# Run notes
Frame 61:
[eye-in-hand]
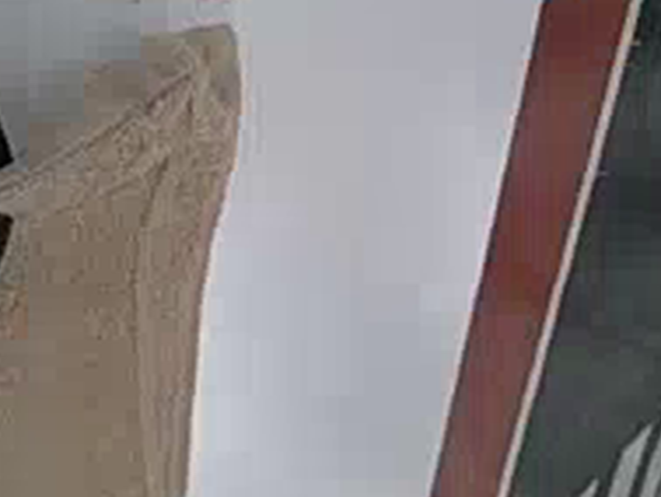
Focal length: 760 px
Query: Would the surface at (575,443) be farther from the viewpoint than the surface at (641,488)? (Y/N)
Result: N
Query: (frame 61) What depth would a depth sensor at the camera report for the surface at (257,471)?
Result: 1.3 ft
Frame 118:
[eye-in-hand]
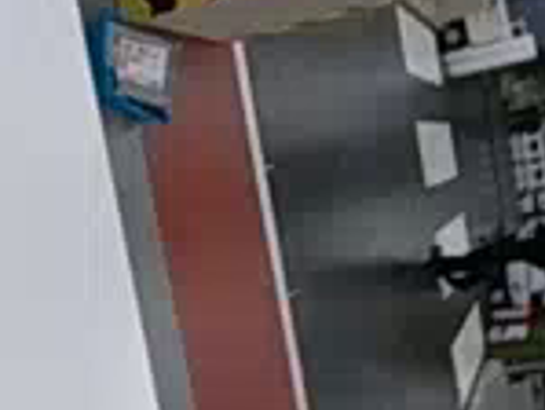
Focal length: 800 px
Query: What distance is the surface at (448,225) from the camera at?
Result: 24.2 ft
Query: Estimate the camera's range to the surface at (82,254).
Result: 1.6 ft
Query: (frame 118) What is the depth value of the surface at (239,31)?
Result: 9.0 ft
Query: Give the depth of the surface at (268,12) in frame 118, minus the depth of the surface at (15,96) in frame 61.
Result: 7.6 ft
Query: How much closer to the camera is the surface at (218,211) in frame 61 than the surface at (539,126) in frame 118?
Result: 41.6 ft
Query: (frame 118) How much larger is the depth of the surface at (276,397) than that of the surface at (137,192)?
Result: 2.3 ft
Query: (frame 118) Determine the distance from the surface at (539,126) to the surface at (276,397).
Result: 36.0 ft
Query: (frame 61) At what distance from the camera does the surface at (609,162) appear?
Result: 10.2 ft
